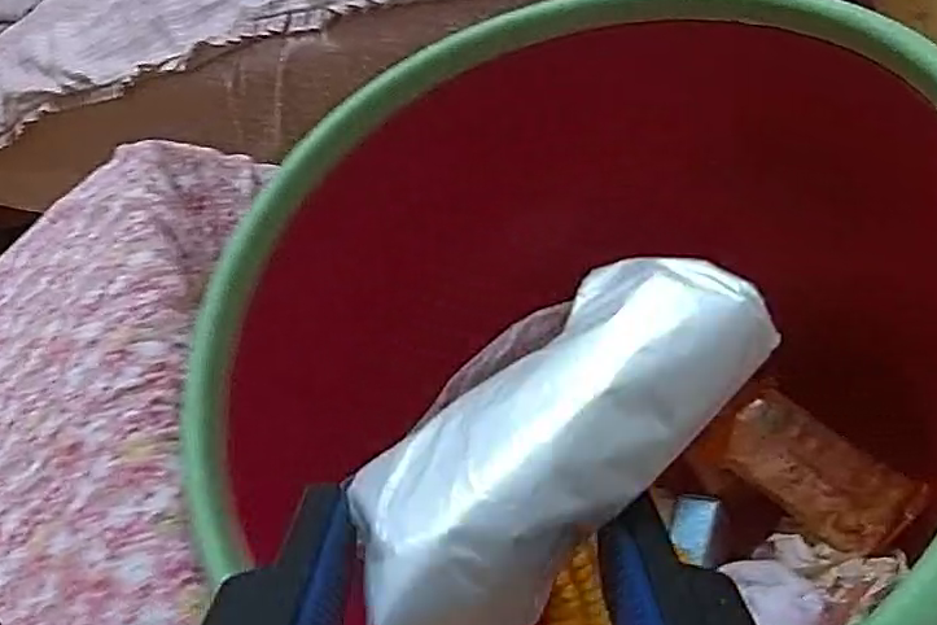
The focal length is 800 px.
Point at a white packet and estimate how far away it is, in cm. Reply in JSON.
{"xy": [472, 516], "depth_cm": 10.0}
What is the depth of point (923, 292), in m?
0.237
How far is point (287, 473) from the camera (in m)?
0.251
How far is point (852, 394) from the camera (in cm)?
32.5
